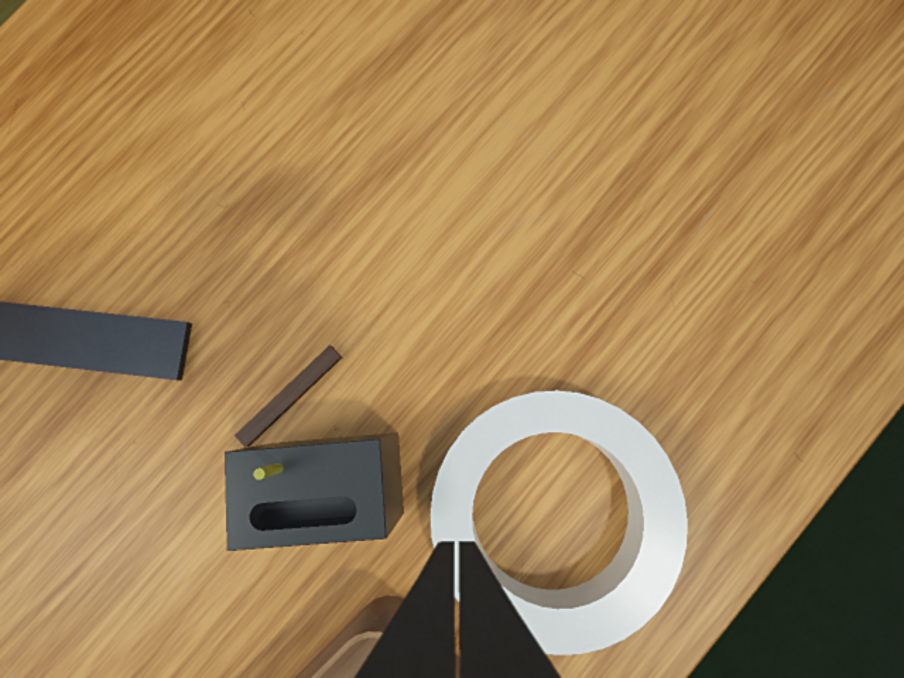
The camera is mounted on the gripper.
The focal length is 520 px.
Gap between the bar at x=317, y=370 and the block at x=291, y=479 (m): 0.007m
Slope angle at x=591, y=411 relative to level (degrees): 0 deg
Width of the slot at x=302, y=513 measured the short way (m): 0.011m
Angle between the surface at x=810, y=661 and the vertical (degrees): 0 deg
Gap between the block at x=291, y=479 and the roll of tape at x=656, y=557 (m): 0.015m
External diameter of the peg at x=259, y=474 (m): 0.004m
